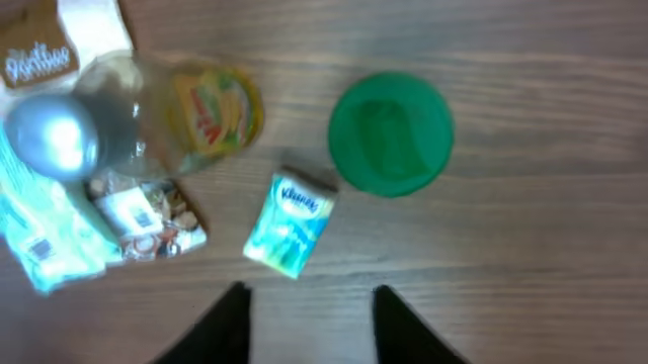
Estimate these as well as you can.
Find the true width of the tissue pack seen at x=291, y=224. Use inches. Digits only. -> 1.9
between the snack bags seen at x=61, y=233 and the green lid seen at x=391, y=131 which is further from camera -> snack bags
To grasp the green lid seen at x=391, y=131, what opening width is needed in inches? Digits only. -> 2.5
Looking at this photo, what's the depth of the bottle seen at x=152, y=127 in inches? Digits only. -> 5.1
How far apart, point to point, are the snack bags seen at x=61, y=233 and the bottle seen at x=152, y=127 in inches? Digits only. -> 7.2
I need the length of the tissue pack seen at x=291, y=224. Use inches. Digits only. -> 3.2
